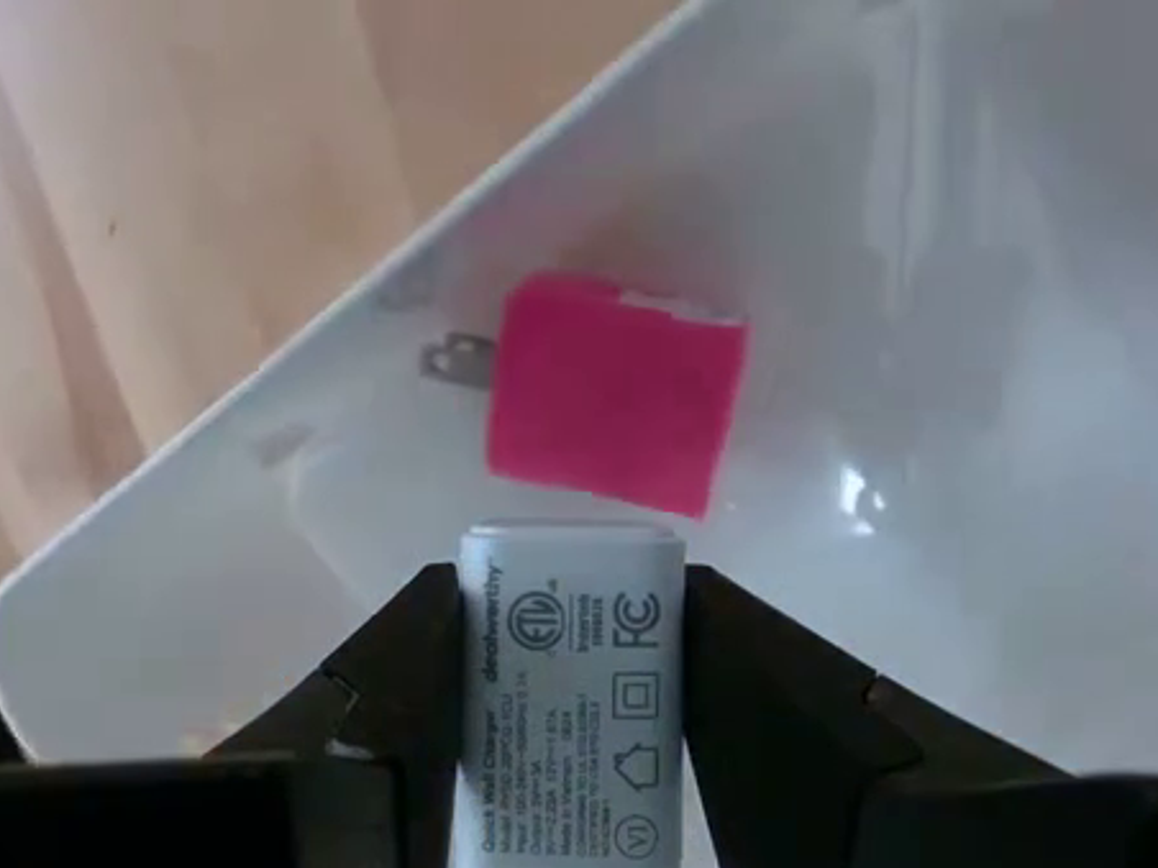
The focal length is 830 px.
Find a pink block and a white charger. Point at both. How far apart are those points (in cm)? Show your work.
Pink block: pixel (613, 395), depth ≈ 15.0 cm
White charger: pixel (567, 718), depth ≈ 9.5 cm
Offset in the image plane ≈ 4.3 cm
Depth offset = 15.0 - 9.5 = 5.5 cm
Distance = √(offset in the image plane² + depth offset²) = √(4.3² + 5.5²) = 7.0 cm
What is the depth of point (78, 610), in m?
0.237
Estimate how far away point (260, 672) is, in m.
0.227
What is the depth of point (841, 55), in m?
0.138
